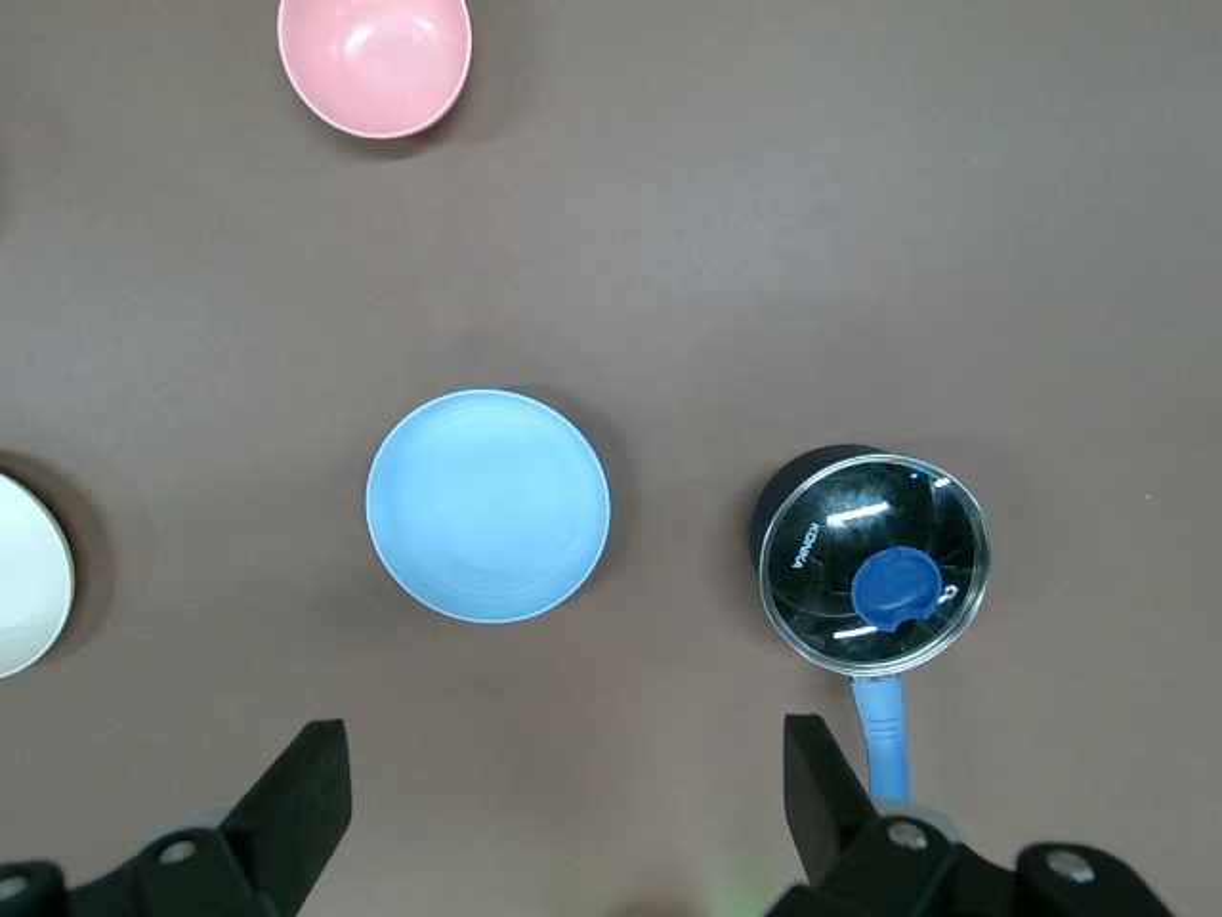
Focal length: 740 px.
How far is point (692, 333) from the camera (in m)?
0.593
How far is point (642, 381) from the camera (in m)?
0.602
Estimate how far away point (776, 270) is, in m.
0.581
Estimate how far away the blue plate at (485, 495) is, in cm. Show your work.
Physical size ≈ 19.6 cm
Edge pixels: (367, 506), (608, 506)
Apparent size = 608 - 367 = 241 px
Distance = focal length × physical size / apparent size = 740 × 19.6 / 241 = 60.2 cm
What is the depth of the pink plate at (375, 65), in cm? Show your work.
Physical size ≈ 12.5 cm
Edge pixels: (287, 69), (466, 69)
Apparent size = 466 - 287 = 179 px
Distance = focal length × physical size / apparent size = 740 × 12.5 / 179 = 51.7 cm
